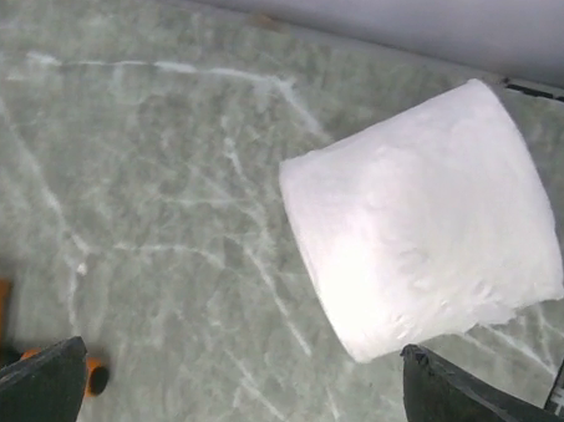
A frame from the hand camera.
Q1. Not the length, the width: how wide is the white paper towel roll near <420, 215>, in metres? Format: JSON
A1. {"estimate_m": 0.099}

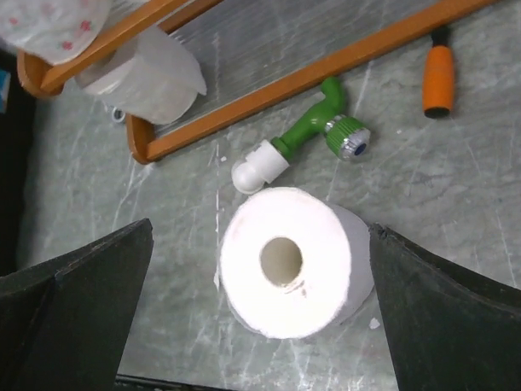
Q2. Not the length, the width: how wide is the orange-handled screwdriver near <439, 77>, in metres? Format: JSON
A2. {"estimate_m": 0.025}

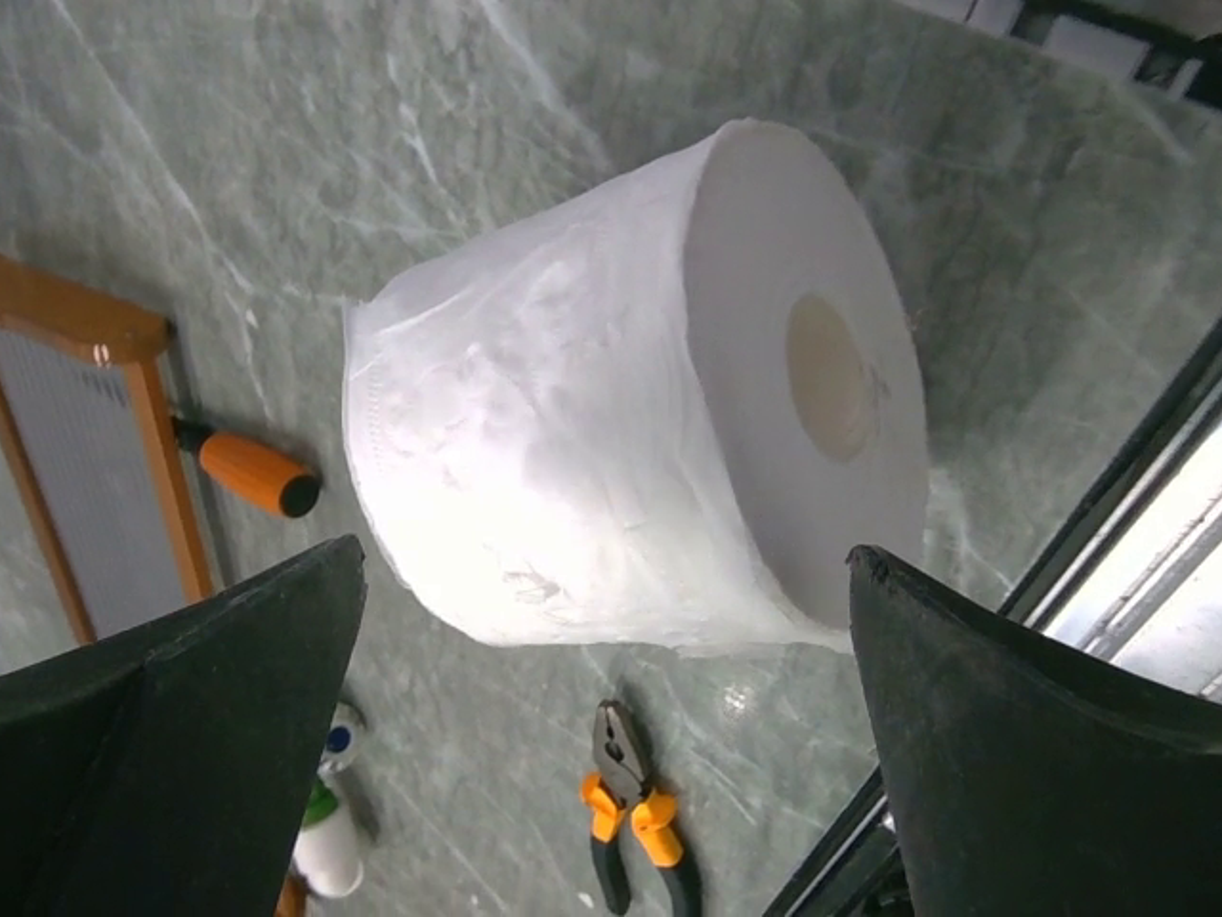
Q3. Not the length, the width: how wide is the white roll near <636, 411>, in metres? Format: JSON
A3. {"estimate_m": 0.093}

